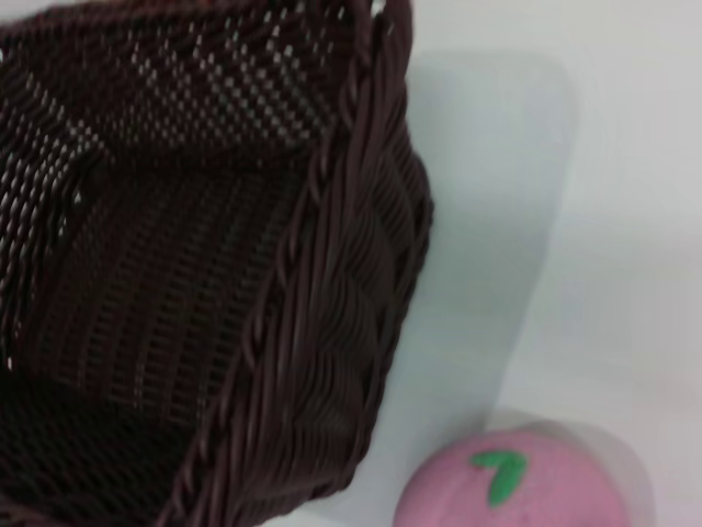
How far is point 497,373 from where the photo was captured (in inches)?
11.34

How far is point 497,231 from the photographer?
1.007ft

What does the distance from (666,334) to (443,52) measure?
0.599 ft

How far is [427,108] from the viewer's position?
345mm

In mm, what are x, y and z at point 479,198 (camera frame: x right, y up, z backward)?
(58, 32, -316)

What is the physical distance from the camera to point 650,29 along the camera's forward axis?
301mm

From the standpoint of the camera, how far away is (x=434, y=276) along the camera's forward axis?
315mm

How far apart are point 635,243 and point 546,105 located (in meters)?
0.080

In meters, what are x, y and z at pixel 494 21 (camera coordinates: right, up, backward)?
(0.069, 0.125, -0.343)

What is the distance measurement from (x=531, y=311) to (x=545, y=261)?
23 mm

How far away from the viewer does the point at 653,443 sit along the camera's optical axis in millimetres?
251

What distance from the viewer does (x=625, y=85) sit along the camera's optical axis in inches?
11.74

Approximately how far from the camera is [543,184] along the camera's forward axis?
0.303 metres

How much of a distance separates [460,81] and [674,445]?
0.196m
